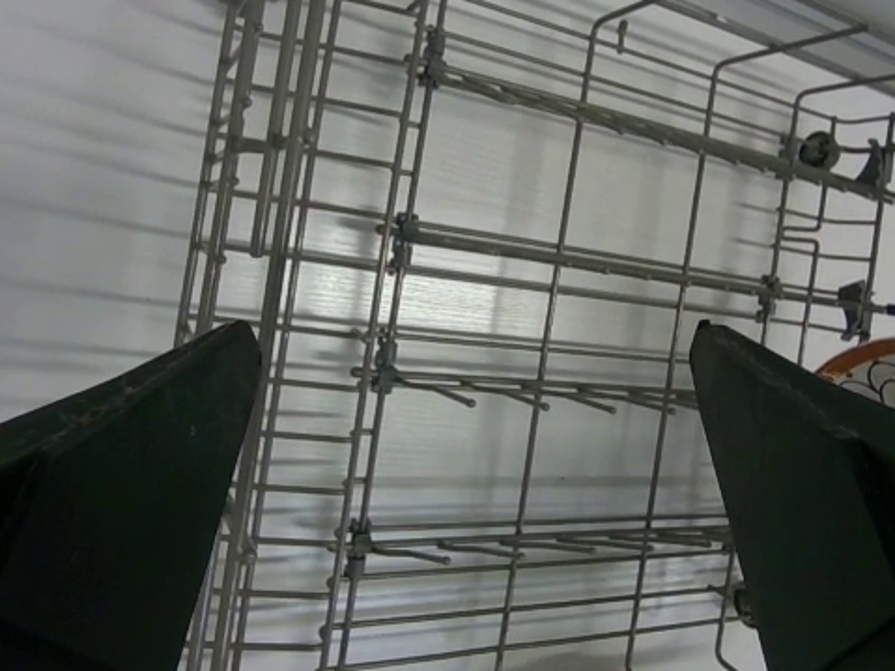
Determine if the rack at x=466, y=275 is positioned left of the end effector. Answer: Yes.
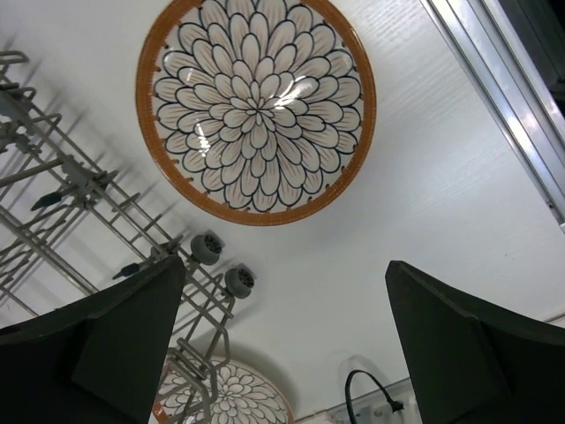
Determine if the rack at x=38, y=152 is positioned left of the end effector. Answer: Yes.
